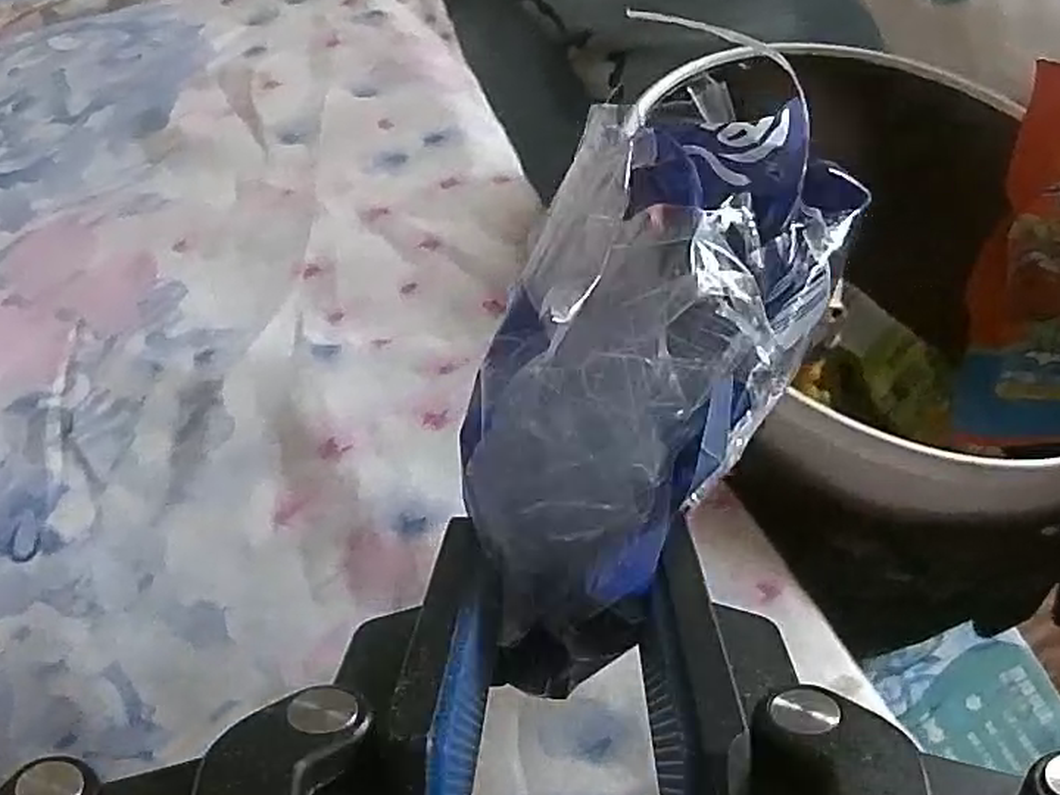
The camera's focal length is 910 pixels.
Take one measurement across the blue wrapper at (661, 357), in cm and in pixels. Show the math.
True span ≈ 3.8 cm
Edge pixels: (514, 289), (771, 409)
Span in pixels = √((771 - 514)² + (409 - 289)²) = 284 px
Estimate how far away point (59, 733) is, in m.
0.158
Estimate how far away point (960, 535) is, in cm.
21.9
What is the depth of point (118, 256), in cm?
25.9
